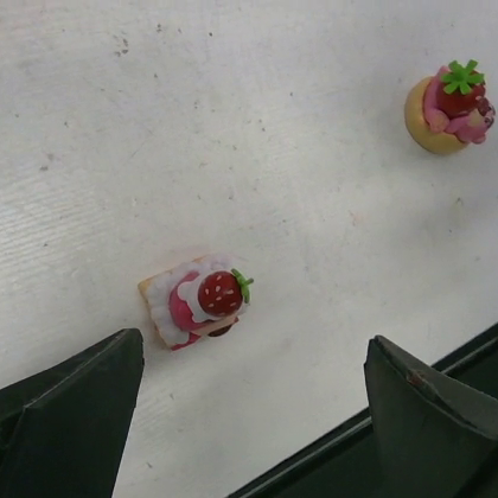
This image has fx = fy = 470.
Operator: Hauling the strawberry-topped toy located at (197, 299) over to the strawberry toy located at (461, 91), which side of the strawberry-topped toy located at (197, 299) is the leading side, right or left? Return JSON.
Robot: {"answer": "right"}
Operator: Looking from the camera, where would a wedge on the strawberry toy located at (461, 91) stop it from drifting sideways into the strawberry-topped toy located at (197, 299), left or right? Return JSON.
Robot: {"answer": "left"}
